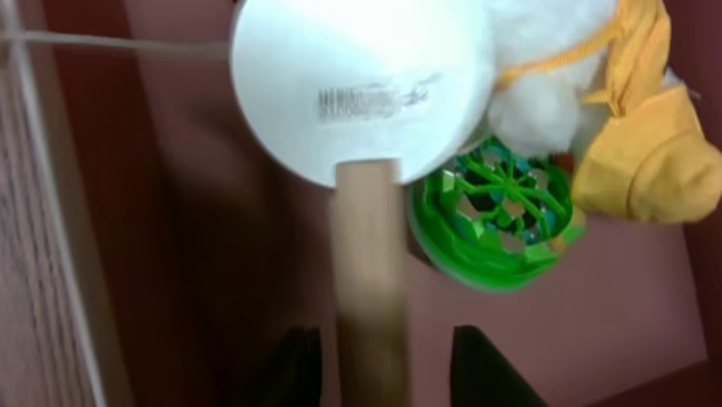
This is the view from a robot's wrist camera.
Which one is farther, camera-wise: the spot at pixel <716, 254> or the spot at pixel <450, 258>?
the spot at pixel <716, 254>
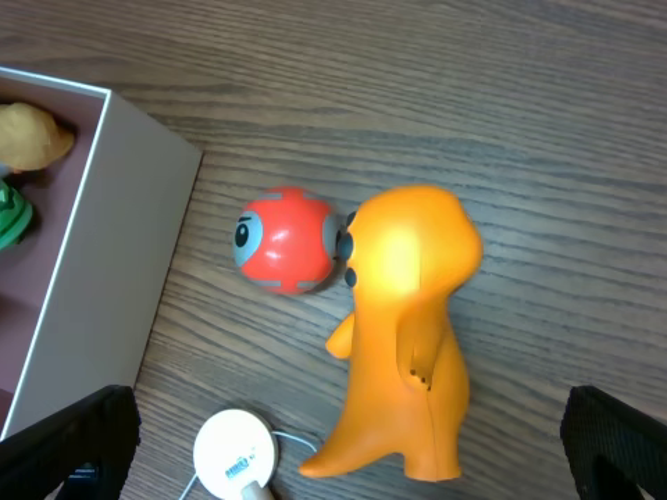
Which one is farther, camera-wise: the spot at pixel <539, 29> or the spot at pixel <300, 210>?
the spot at pixel <539, 29>
